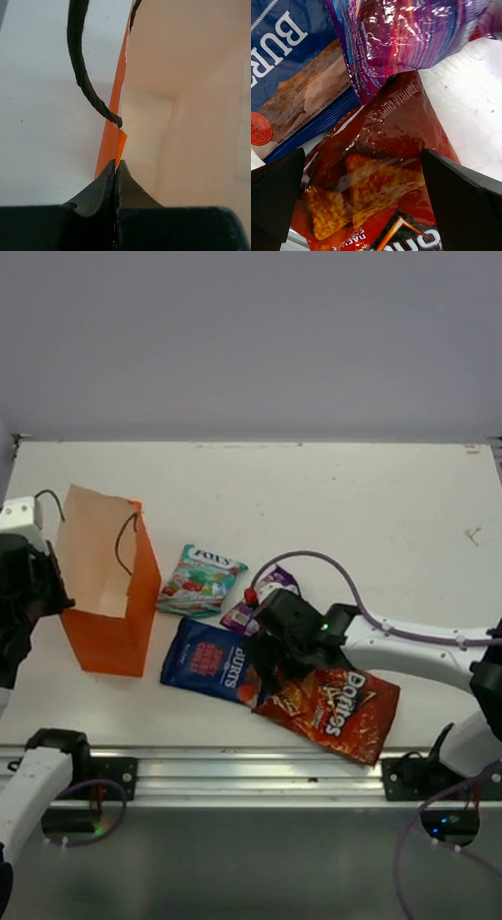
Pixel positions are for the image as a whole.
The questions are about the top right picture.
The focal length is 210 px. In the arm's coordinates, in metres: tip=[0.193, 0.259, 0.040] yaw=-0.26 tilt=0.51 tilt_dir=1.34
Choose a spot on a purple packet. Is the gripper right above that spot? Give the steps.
Purple packet: pixel (412, 36)
Spot straight below the gripper: (362, 153)
Offset right in the picture: about 0.025 m
Offset up in the picture: about 0.076 m
Picture right, in the arm's axes = (cos(yaw), sin(yaw)) = (cos(-0.26), sin(-0.26)) = (0.966, -0.257)
Picture up, in the arm's axes = (-sin(yaw), cos(yaw)) = (0.257, 0.966)
Move = offset right * picture right + offset up * picture up = 0.025 * (0.966, -0.257) + 0.076 * (0.257, 0.966) = (0.044, 0.067) m
Target = tip + move = (0.193, 0.259) + (0.044, 0.067) = (0.237, 0.326) m
Distance to move = sqrt(0.044^2 + 0.067^2) = 0.080 m
Lined up (within 0.02 m)? 0.080 >= 0.02, so no
